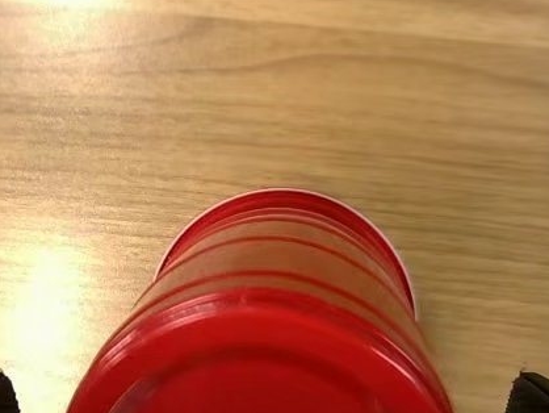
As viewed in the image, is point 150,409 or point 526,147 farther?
point 526,147

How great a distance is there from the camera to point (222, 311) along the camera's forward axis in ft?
0.23

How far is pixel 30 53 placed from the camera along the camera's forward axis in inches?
7.33

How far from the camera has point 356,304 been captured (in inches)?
3.10

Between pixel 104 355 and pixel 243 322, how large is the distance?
0.072ft

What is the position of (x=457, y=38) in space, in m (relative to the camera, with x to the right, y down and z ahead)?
(0.064, -0.058, 0.180)

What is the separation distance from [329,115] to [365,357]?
0.12m

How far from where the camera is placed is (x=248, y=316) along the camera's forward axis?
2.78 inches

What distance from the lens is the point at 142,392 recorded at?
7.2 cm

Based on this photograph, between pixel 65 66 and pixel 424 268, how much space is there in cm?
15.0

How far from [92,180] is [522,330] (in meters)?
0.16

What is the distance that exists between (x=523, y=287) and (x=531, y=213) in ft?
0.09

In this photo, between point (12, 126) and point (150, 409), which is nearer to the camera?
point (150, 409)

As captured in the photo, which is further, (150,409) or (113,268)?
(113,268)

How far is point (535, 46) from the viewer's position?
179 millimetres

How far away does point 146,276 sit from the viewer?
0.19 m

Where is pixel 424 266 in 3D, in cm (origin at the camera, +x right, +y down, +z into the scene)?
(5.3, 2.1, 18.2)

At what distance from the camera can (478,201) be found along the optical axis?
18.0cm

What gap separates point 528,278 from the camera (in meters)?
0.18

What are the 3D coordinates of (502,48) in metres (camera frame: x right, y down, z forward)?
(0.079, -0.055, 0.179)
